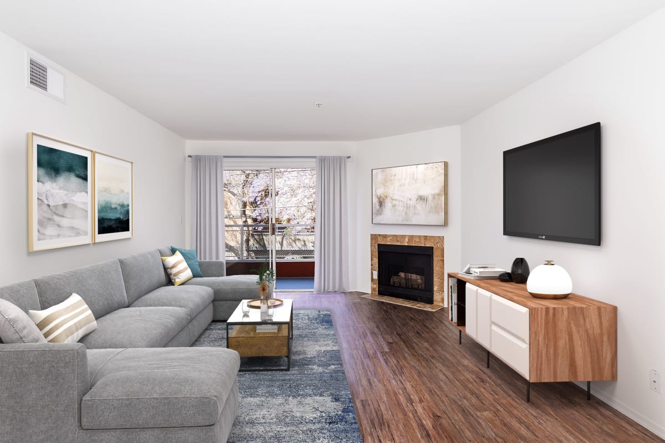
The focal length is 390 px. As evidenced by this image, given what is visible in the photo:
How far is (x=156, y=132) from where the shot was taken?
5.12m

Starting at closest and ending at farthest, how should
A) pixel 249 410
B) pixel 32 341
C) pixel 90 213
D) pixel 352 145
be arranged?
pixel 32 341 < pixel 249 410 < pixel 90 213 < pixel 352 145

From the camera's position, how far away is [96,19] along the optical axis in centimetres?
239

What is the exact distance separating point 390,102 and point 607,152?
2.12 meters

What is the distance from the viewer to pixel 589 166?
2785 millimetres

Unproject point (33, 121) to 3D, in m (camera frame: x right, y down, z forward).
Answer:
(-2.27, -0.76, 2.94)

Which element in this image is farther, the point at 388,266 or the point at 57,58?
the point at 388,266

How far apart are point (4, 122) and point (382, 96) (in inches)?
123

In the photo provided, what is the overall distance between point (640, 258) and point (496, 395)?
1296mm

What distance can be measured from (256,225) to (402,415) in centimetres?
445

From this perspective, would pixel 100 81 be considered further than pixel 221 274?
No

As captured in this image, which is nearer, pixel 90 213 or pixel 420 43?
pixel 420 43

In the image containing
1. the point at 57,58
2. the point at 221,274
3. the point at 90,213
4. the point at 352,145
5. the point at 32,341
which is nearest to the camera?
the point at 32,341

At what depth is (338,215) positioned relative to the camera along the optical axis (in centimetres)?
631

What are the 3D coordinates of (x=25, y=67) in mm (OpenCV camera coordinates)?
(-2251, -1127, 2840)

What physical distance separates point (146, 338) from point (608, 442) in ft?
9.61

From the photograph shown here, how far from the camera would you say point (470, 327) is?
349 centimetres

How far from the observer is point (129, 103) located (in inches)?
167

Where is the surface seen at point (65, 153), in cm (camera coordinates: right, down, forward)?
(-226, -58, 328)

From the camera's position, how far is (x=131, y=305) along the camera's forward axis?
11.8 ft

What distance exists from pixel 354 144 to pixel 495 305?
158 inches

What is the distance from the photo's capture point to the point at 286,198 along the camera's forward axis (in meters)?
6.44

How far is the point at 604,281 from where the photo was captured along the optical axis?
270cm
